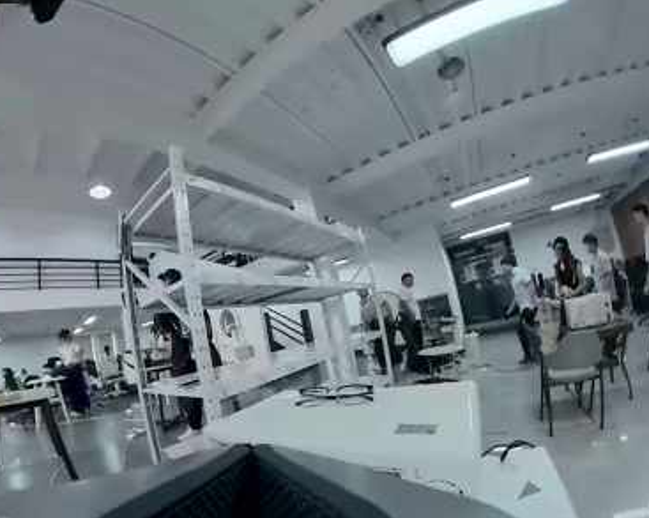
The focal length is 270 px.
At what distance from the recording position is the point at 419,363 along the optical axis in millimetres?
3397

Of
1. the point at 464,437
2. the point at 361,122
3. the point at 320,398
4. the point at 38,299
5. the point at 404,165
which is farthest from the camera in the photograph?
the point at 38,299

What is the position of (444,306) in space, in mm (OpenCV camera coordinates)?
(2342, 846, 5085)

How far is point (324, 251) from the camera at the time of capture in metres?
2.609

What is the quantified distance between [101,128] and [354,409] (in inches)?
79.38

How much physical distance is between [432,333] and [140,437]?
4978 millimetres

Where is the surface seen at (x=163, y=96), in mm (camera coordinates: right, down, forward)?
(-1050, -1217, 1584)

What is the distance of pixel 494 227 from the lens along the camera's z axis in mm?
5259

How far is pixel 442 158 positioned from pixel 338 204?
1513mm

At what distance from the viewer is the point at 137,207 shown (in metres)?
1.091

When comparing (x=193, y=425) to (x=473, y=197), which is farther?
(x=473, y=197)

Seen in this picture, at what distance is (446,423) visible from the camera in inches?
10.95

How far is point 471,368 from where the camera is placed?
3795 millimetres

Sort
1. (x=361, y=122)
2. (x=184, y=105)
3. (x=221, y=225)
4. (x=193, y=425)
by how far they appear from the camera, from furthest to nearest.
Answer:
(x=361, y=122) → (x=193, y=425) → (x=184, y=105) → (x=221, y=225)

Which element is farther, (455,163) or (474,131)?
(455,163)

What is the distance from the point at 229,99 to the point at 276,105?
48.4 cm

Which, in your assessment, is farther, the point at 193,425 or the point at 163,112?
the point at 193,425

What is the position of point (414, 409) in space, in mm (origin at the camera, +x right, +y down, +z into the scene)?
(138, 206, 344)

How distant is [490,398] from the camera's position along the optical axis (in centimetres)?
261.4

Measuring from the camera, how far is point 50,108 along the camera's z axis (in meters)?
0.996

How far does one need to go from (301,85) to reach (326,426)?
226.5 centimetres

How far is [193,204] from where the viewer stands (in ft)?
3.864

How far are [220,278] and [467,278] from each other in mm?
5658
